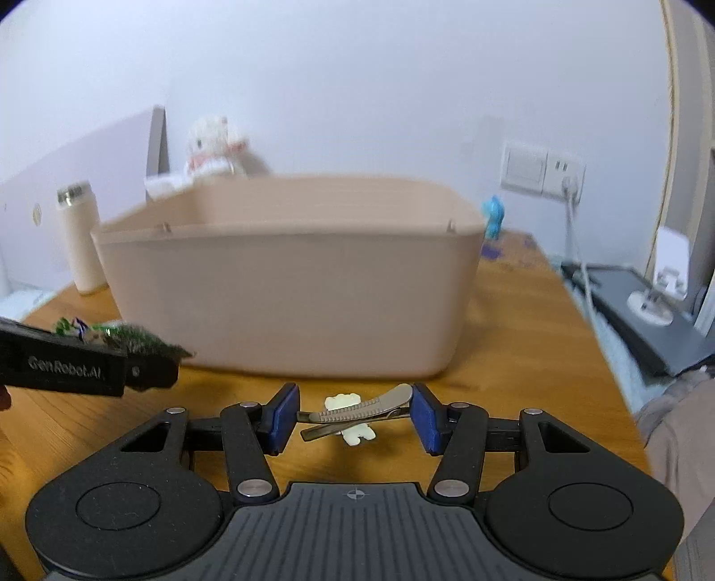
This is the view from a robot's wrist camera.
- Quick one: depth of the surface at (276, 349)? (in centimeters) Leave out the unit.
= 21.0
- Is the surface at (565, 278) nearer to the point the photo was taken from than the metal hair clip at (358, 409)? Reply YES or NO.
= NO.
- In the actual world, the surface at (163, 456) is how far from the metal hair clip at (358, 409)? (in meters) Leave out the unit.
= 0.091
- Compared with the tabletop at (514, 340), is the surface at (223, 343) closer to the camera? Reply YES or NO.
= YES.
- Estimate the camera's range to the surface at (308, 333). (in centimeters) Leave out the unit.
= 20.1
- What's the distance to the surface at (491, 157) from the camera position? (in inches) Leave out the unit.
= 21.4
